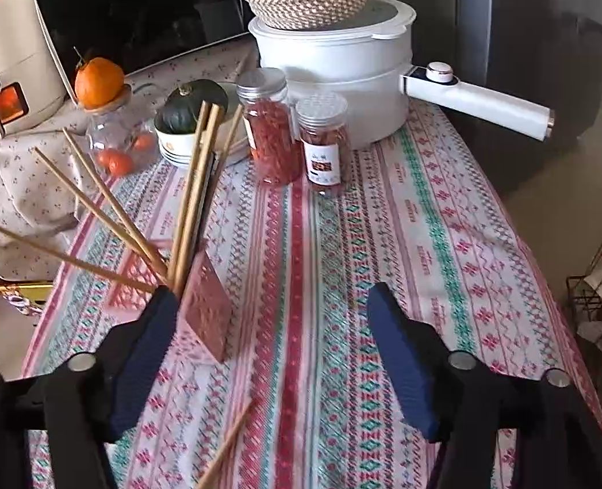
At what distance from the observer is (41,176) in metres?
0.55

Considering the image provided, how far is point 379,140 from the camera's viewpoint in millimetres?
509

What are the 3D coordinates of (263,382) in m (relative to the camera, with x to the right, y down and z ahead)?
(-0.032, 0.126, 0.304)

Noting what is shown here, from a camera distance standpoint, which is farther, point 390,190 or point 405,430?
point 390,190

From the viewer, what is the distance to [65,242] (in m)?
0.70

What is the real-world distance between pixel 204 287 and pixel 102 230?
10.37 inches

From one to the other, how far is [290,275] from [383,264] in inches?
3.90

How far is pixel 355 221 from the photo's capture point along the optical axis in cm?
41.7

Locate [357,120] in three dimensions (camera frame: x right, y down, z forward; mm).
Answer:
(77, -163, 448)

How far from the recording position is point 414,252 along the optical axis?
1.238 feet

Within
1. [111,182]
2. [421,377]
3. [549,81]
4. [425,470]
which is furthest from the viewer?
[549,81]

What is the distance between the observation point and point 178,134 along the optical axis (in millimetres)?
465

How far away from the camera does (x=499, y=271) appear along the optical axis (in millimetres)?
339

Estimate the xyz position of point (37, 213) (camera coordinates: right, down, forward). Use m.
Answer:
(-0.552, -0.050, 0.594)

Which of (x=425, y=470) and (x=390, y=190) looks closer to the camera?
(x=425, y=470)

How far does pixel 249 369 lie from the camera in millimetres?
313

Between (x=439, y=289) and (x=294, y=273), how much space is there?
15.4cm

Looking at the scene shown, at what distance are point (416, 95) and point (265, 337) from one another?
358mm

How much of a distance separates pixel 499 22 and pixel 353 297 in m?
0.47

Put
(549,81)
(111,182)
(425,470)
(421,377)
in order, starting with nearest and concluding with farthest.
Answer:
(421,377)
(425,470)
(111,182)
(549,81)

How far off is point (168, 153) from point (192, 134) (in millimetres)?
71

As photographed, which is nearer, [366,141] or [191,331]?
[191,331]

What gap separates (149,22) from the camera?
48.1cm
